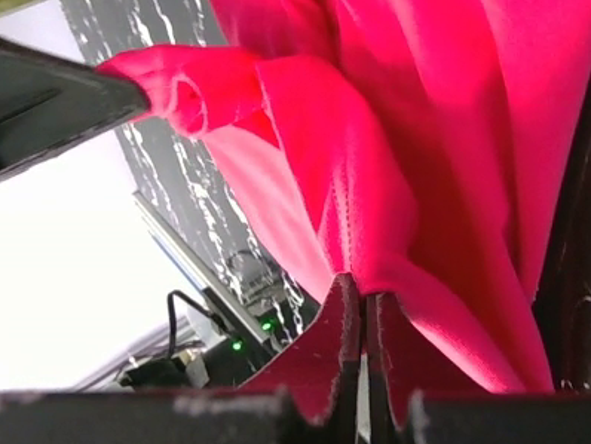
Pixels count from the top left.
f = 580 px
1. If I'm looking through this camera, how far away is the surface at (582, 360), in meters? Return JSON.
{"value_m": 0.202}
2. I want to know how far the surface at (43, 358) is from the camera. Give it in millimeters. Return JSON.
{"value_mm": 927}
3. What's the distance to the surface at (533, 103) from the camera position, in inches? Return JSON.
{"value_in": 5.7}
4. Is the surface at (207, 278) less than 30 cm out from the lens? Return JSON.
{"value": false}
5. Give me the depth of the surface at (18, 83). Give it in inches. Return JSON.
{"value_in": 10.4}
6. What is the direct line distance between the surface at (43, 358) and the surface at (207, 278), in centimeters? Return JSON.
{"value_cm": 37.3}
